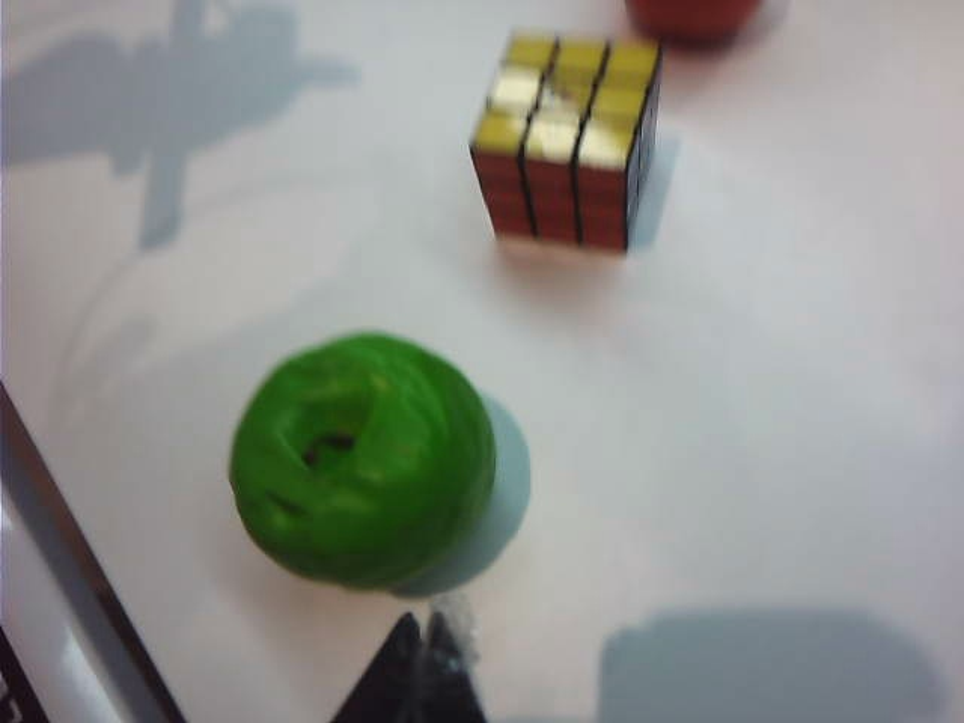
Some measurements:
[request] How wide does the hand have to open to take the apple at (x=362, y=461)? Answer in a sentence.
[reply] The width of the apple at (x=362, y=461) is 7.6 centimeters.
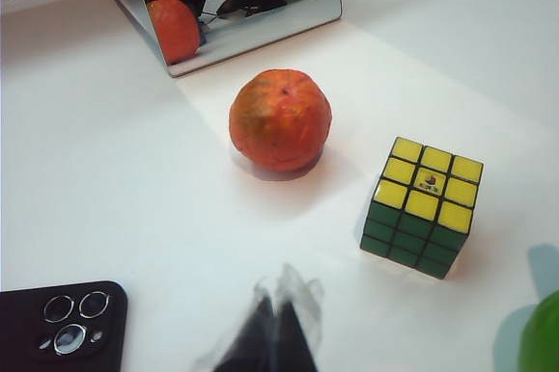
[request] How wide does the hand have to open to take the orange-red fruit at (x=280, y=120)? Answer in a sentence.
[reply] The width of the orange-red fruit at (x=280, y=120) is 7.1 centimeters.
